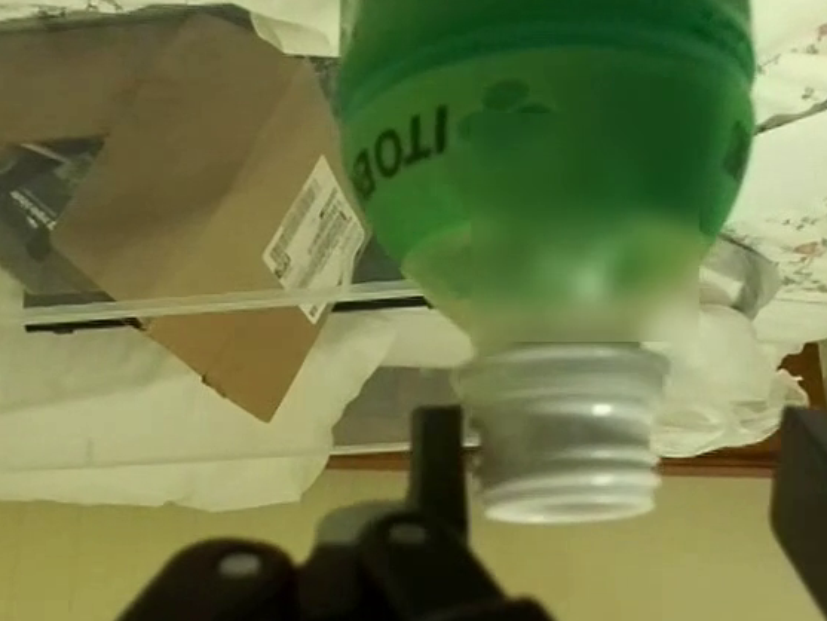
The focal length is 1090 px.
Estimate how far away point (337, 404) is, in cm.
113.7
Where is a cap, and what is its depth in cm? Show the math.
Position in the image: (566, 431)
Edges: (560, 343), (560, 523)
Apparent size = 523 - 343 = 180 px
Physical size: about 2.6 cm
Depth = focal length * physical size / apparent size = 1090 * 2.6 / 180 = 15.7 cm
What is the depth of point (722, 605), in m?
1.771
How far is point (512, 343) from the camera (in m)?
0.152
